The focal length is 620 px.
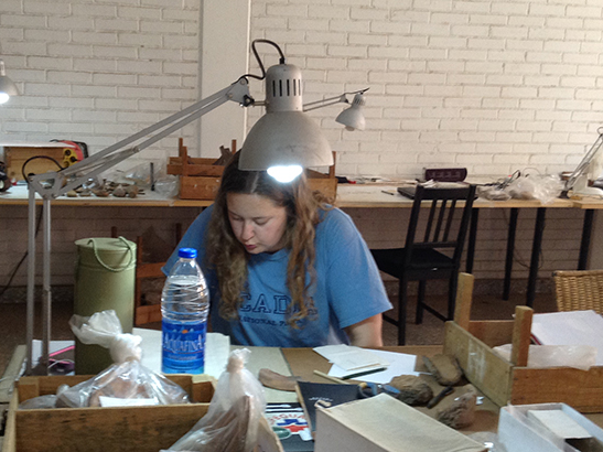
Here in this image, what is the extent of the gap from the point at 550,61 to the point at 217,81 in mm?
2453

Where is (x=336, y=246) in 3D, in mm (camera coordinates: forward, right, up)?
(1851, 102, -60)

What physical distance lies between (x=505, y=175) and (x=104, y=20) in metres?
3.08

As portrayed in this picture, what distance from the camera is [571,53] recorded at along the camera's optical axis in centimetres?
477

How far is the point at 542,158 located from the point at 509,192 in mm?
993

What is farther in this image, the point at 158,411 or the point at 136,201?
the point at 136,201

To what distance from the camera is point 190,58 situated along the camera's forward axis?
13.4 ft

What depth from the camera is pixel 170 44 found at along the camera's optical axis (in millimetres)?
4045

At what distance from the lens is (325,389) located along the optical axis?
4.31ft

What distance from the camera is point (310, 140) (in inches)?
41.5

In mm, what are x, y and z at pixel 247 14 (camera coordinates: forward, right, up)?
(4109, -359, 1395)

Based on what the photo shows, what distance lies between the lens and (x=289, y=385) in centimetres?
134

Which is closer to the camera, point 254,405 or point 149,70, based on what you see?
point 254,405

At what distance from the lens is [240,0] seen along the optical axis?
13.4ft

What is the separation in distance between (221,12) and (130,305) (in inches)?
123

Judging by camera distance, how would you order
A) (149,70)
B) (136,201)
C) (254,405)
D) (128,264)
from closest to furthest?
1. (254,405)
2. (128,264)
3. (136,201)
4. (149,70)

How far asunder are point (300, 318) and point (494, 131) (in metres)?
3.40

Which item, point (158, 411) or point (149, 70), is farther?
point (149, 70)

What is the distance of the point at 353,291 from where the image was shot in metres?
1.80

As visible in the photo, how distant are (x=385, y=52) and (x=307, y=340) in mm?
3059

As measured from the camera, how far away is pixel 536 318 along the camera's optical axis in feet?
5.13

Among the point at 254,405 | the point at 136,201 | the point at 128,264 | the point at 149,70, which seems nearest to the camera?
the point at 254,405

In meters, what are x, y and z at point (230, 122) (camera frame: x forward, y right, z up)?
(4.19, -0.48, 0.70)
